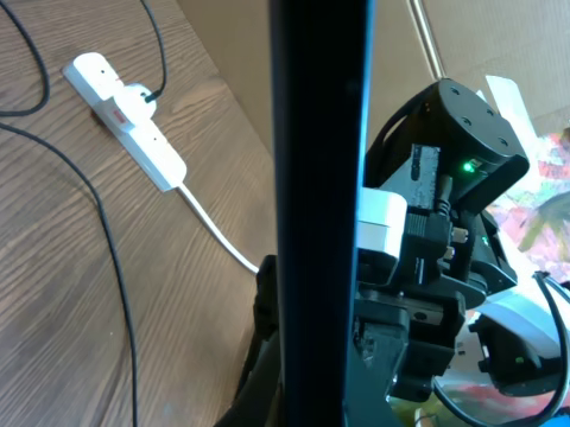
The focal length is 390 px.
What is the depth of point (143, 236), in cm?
51.4
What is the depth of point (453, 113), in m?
0.19
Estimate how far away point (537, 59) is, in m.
0.79
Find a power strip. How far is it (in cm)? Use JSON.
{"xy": [114, 99], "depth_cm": 48.3}
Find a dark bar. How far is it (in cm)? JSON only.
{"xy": [320, 30], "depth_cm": 4.3}
